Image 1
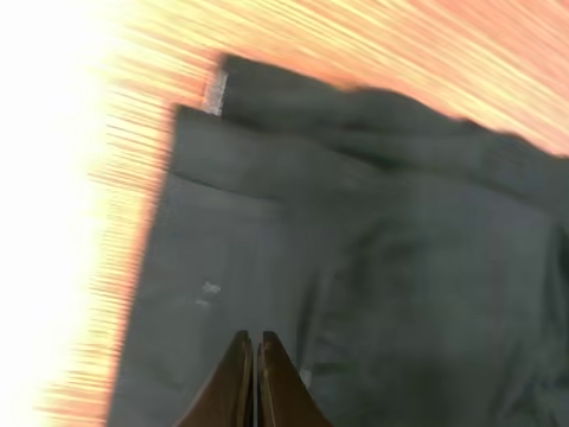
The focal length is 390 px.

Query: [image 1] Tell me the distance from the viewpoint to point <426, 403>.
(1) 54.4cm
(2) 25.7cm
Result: 2
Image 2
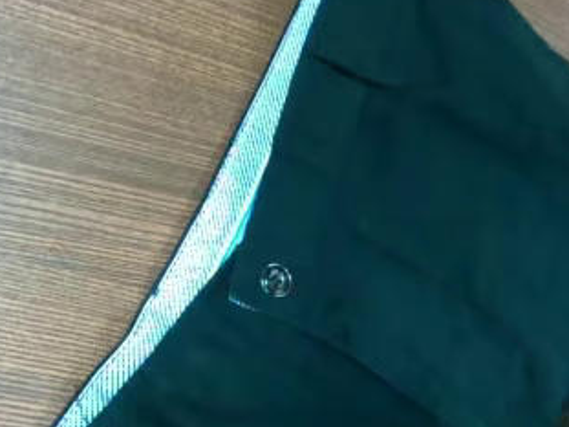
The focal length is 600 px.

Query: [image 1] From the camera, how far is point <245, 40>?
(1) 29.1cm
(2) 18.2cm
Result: 2
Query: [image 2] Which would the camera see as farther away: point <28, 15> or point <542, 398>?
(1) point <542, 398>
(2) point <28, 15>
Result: 1
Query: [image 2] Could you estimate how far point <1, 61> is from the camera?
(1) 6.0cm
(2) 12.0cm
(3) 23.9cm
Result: 3
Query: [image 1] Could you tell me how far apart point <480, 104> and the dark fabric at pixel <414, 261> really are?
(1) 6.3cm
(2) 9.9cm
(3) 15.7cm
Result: 2
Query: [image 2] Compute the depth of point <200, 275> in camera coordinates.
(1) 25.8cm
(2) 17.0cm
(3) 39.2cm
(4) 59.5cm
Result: 1
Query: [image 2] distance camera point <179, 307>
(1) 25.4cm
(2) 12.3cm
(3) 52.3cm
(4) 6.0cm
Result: 1
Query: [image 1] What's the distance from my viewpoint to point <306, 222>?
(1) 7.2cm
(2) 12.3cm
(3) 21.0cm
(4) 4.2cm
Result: 3
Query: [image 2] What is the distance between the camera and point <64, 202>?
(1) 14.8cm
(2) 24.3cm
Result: 2
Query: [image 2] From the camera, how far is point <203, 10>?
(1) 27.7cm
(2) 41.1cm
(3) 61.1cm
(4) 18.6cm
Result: 1
